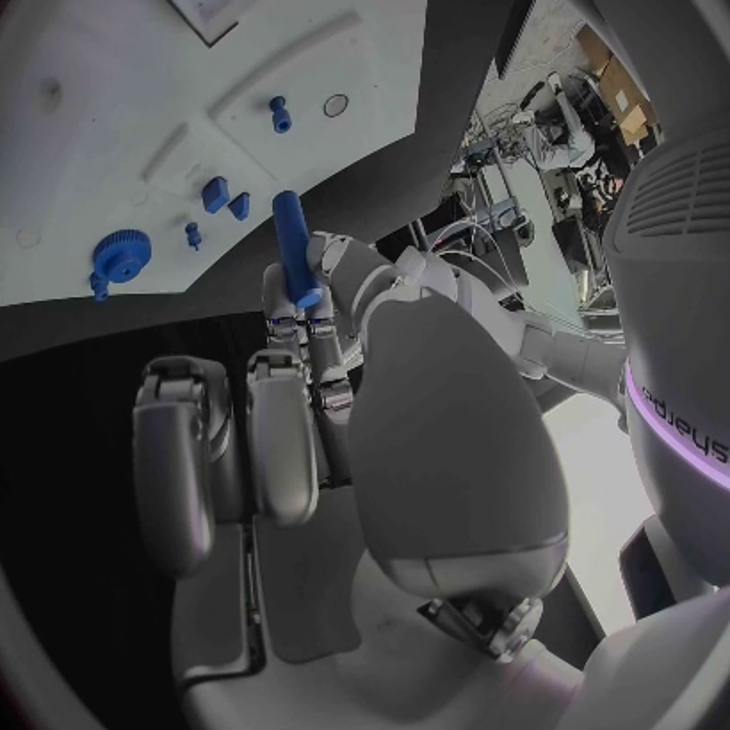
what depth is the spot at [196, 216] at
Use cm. 18.5 cm
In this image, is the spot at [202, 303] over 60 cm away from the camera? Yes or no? No
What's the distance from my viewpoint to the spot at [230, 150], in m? 0.139 m
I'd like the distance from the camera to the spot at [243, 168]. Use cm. 16.4 cm
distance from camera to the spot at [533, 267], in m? 2.627 m
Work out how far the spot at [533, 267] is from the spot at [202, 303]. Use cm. 355.1 cm
